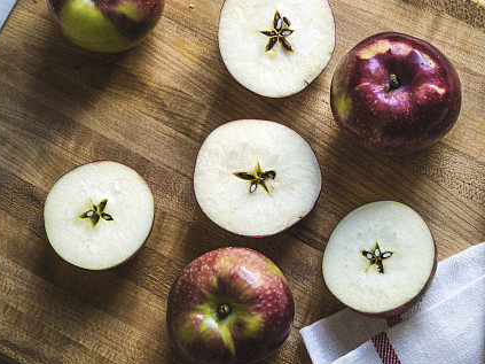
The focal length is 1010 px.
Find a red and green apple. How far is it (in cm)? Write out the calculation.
Position in the image: (229, 308)
Opposite edges: (171, 338), (284, 281)
Apparent size = √((284 - 171)² + (338 - 281)²) = 127 px
True size ≈ 6.6 cm
Distance from the camera = focal length · true size / apparent size = 1010 · 6.6 / 127 = 52.5 cm
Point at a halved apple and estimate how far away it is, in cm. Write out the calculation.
Position in the image: (256, 177)
Opposite edges: (194, 171), (320, 183)
Apparent size = √((320 - 194)² + (183 - 171)²) = 127 px
True size ≈ 7.0 cm
Distance from the camera = focal length · true size / apparent size = 1010 · 7.0 / 127 = 55.7 cm
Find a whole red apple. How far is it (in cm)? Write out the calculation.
Position in the image: (396, 93)
Opposite edges: (330, 83), (460, 103)
Apparent size = √((460 - 330)² + (103 - 83)²) = 132 px
True size ≈ 7.1 cm
Distance from the camera = focal length · true size / apparent size = 1010 · 7.1 / 132 = 54.3 cm
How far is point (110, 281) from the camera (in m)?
0.575
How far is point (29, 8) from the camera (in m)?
0.600
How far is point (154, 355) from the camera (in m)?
0.567
